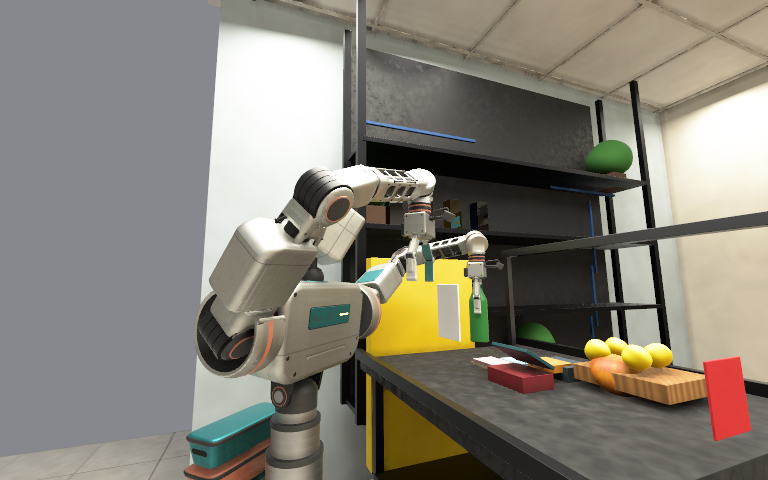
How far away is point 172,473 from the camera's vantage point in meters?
2.229

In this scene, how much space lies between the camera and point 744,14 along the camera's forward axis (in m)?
2.463

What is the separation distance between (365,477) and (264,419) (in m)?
1.460

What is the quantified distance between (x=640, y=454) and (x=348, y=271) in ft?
5.249

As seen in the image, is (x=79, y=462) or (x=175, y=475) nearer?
(x=175, y=475)

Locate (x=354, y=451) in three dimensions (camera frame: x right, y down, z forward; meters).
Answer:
(-0.189, 1.358, 2.123)

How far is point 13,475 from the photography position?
2221 mm

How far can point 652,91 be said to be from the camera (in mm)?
3435

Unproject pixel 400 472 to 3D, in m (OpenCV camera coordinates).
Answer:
(0.074, 1.042, 1.481)

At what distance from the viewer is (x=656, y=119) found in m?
3.824

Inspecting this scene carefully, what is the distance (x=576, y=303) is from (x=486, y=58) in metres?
2.244

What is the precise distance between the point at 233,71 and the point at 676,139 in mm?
4505

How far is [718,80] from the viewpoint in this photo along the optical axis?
3.259m

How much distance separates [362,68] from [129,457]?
10.457 feet

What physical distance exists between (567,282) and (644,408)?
2074mm

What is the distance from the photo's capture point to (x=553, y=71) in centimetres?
306.1

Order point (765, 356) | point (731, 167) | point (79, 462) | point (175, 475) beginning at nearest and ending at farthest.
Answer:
point (175, 475) → point (79, 462) → point (765, 356) → point (731, 167)

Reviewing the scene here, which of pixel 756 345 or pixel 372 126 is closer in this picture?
pixel 372 126

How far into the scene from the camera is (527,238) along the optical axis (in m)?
2.238

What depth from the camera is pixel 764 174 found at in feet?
9.930

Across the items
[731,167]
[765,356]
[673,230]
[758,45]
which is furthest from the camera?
[731,167]

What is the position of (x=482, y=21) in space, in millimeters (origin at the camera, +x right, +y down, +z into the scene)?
(747, -1657, 2507)
